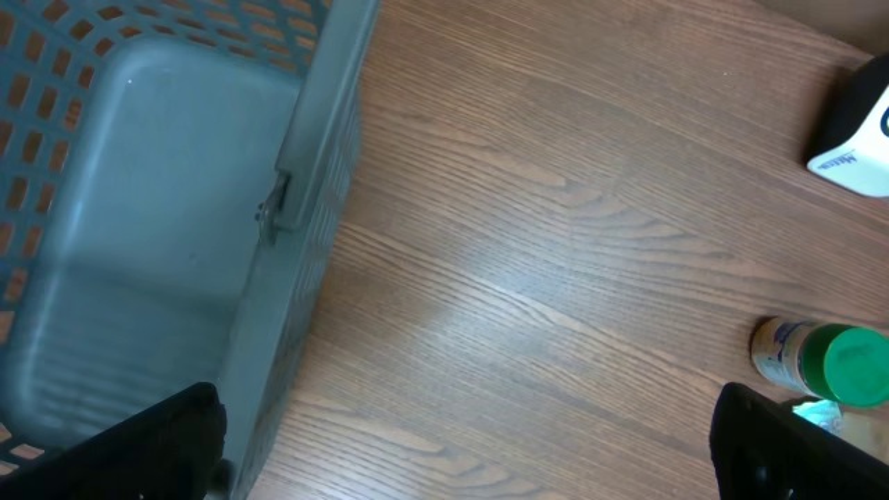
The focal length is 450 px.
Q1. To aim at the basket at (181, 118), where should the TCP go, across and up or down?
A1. Left 0.241 m / up 0.002 m.

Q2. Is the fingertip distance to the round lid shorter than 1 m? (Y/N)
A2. Y.

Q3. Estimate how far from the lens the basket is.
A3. 0.406 m.

